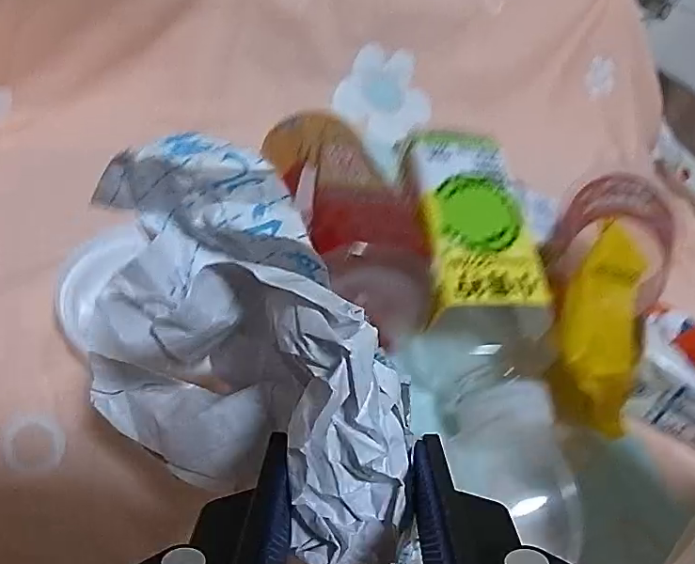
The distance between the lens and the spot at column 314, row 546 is 10.4 centimetres.
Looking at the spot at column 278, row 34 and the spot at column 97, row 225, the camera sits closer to the spot at column 97, row 225.
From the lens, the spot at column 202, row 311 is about 11.7 centimetres away.
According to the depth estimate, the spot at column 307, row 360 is 11.3 centimetres from the camera.
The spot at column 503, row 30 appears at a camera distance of 51.8 centimetres.
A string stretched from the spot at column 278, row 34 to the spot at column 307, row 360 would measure 35.1 centimetres.
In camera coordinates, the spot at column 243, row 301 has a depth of 11.7 centimetres.
